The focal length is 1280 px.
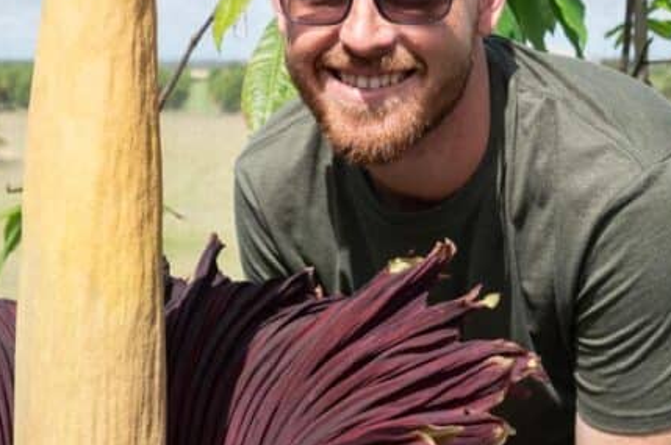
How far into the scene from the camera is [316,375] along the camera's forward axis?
2.35 feet

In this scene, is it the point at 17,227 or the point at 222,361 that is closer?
the point at 222,361

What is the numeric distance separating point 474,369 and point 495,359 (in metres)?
0.01

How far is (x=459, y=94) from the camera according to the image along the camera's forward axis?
1.16 metres

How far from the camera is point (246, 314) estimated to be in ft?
2.64

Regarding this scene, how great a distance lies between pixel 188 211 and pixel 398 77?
1142mm

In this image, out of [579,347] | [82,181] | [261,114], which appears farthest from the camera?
[261,114]

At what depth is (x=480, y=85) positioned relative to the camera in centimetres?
128

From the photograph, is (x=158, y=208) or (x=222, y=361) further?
(x=222, y=361)

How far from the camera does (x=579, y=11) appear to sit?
1.84m

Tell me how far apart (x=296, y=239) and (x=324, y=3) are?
394 mm

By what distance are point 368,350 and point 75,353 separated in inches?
6.4

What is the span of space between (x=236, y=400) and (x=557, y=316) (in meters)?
0.61

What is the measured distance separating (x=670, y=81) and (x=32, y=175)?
1861 mm

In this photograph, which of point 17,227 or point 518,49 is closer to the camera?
point 518,49

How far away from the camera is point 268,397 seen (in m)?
0.74

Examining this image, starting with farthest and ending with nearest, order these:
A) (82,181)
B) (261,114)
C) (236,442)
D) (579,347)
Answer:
(261,114), (579,347), (236,442), (82,181)

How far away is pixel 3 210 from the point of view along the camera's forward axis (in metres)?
1.98

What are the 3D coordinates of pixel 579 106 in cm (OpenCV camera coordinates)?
(24, -12, 131)

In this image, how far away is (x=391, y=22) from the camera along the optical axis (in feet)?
3.50

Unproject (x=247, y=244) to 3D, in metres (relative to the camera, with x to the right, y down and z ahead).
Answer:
(-0.10, 0.02, 1.45)

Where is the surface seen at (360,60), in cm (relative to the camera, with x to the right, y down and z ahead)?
(2, -14, 107)

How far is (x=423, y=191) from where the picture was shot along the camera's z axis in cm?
128
